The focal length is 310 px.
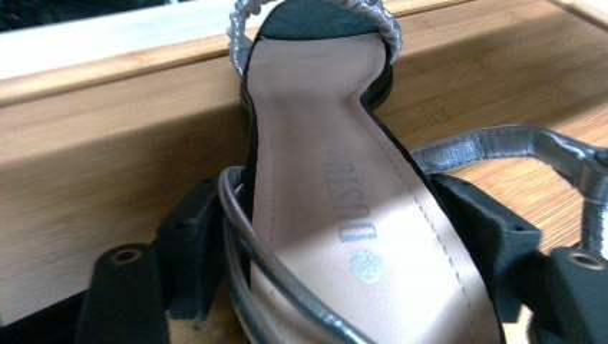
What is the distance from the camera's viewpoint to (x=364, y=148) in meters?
0.095

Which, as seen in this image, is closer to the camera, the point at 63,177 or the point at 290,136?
the point at 290,136

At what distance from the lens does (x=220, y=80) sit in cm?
18.6

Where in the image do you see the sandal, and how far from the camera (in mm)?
(344, 215), 78 mm

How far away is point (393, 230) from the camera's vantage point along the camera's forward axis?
0.247ft

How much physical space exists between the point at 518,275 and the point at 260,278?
0.058m

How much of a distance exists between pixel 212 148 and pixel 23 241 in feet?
0.284

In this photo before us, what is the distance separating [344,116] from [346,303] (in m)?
0.068

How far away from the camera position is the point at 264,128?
106mm

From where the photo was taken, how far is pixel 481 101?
17.7 cm

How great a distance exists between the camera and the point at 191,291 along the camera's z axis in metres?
0.070

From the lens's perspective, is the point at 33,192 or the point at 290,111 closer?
the point at 290,111

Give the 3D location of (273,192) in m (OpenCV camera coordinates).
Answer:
(-0.008, 0.006, 0.083)

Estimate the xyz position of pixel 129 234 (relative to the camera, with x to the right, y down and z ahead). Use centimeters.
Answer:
(-7.3, 2.7, 13.0)

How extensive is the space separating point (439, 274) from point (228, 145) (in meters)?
0.118

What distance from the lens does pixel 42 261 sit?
123 mm

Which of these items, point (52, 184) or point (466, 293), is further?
point (52, 184)

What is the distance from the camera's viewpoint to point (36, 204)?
138 millimetres
